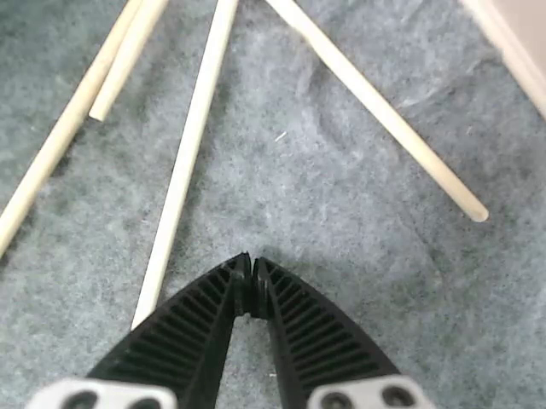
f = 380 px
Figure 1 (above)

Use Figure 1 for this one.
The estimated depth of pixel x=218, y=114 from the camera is 0.124 m.
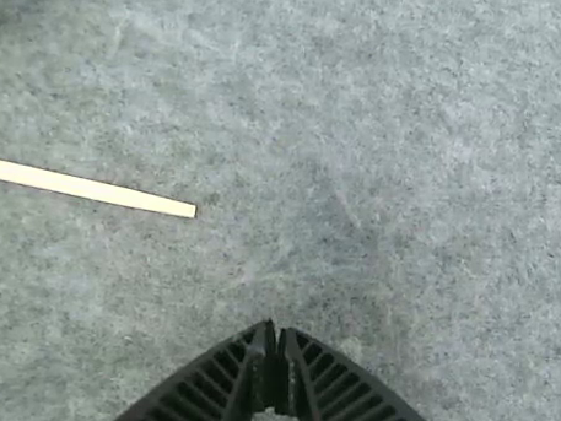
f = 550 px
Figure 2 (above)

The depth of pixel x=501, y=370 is 0.202 m.
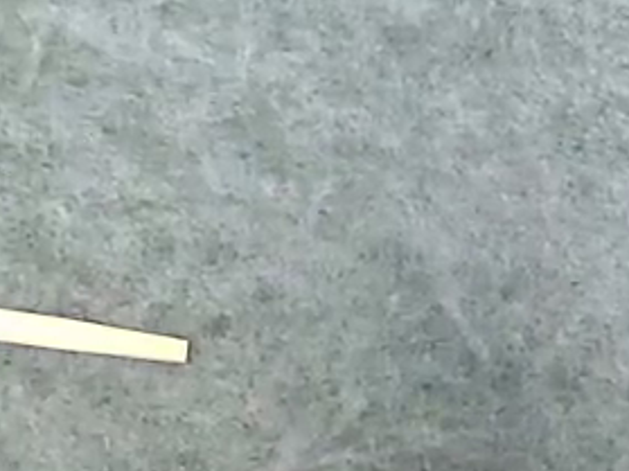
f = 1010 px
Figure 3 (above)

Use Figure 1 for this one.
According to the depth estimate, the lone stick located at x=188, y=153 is 0.121 m from the camera.
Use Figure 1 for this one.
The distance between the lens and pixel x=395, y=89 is 0.127 m.
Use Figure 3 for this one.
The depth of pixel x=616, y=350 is 0.212 m.
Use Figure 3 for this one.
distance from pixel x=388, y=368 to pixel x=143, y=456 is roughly 0.049 m
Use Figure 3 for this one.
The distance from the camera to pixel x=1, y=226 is 0.193 m.
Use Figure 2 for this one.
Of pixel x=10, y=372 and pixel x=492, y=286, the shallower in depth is pixel x=10, y=372.
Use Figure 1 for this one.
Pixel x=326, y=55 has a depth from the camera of 0.123 m.
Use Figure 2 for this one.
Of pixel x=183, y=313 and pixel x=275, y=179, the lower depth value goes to pixel x=183, y=313.
